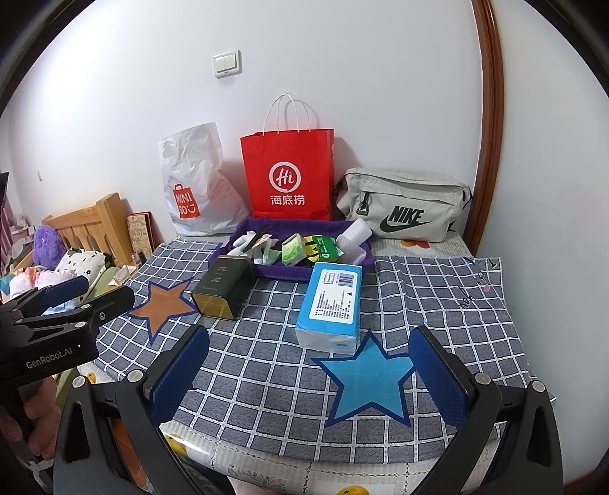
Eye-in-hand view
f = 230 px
- Relative to the grey-and-white checked cloth @ (267, 366), how far back does the grey zip pouch @ (404, 202) sit, in mm? No need to be exact. Answer in a sentence.
- With the grey-and-white checked cloth @ (267, 366) set to zero depth, the grey zip pouch @ (404, 202) sits at 224mm.
- Relative to the white plastic shopping bag @ (194, 183), how far back does the purple fabric tray @ (242, 230) sit, in mm? No need to be exact. Answer in a sentence.
- With the white plastic shopping bag @ (194, 183) set to zero depth, the purple fabric tray @ (242, 230) sits at 87mm.
- Relative to the spot at pixel (398, 359), how far back does the spot at pixel (251, 87) sit, in mm? No need to be exact. Answer in a sentence.
- With the spot at pixel (398, 359) set to zero depth, the spot at pixel (251, 87) sits at 232mm.
- Camera distance of the red paper bag @ (289, 175), in mm? No need to be exact. Answer in a sentence.
- The red paper bag @ (289, 175) has a depth from the camera of 581mm.
- Estimate the camera's range to the spot at pixel (447, 340). [mm] No need to be exact. Answer in a sentence.
- From where the picture was taken, the spot at pixel (447, 340) is about 338mm away.
- From this vantage point, how far off is the spot at pixel (383, 315), in mm? No need to be exact. Answer in a sentence.
- Measured from the camera, the spot at pixel (383, 315) is 400mm away.
